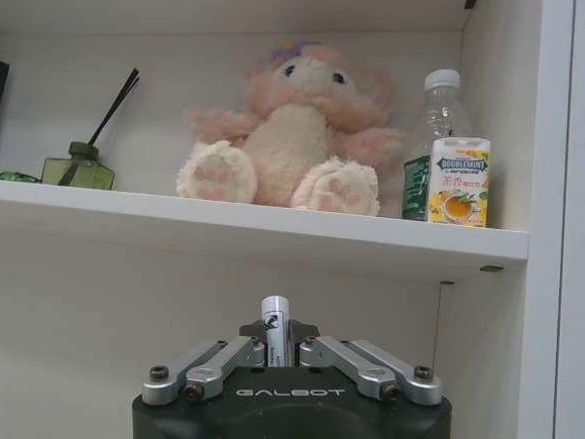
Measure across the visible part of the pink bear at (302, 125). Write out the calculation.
Real span ≈ 23.1 cm
Endpoints: (192, 114), (402, 136)
Apparent span = √((402 − 192)² + (136 − 114)²) = 211 px
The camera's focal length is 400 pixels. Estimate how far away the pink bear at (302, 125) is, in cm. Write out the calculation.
Distance from the camera = focal length × real span ÷ apparent span = 400 × 23.1 ÷ 211 = 43.8 cm
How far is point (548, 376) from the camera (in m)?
0.231
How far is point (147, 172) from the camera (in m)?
0.586
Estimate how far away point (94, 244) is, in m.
0.583
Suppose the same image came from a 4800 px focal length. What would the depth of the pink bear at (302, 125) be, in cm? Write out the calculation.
Distance from the camera = focal length × real span ÷ apparent span = 4800 × 23.1 ÷ 211 = 525.5 cm
